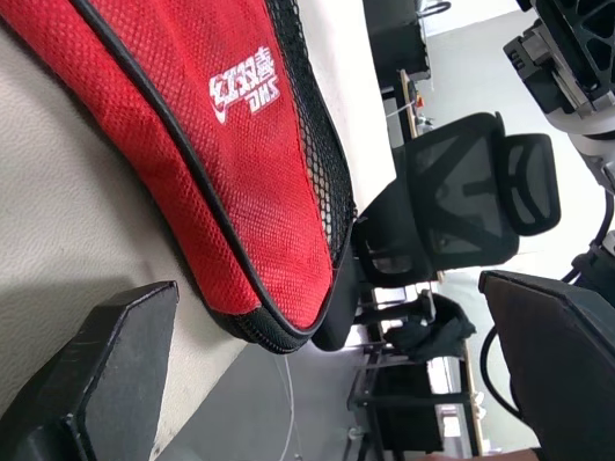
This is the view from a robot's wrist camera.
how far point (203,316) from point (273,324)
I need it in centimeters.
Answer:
2.1 cm
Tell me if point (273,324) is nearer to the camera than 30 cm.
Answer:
yes
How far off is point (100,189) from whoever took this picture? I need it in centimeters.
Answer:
9.9 cm
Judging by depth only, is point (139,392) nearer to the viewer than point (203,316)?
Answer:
yes
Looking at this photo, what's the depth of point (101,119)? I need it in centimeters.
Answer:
9.3 cm
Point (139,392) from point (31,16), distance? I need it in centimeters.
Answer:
6.9 cm
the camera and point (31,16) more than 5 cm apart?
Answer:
yes
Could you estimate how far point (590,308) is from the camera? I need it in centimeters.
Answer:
7.6 cm
